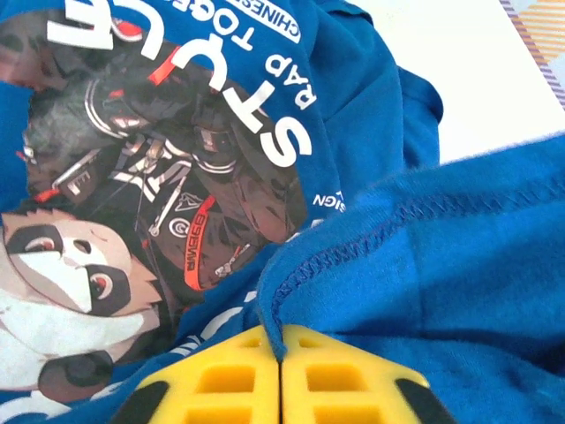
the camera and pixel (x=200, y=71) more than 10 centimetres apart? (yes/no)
Yes.
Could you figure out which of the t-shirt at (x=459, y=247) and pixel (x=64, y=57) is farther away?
Pixel (x=64, y=57).
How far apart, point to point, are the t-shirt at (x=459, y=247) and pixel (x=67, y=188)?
17.1 centimetres.
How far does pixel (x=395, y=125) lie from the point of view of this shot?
24.0 centimetres.
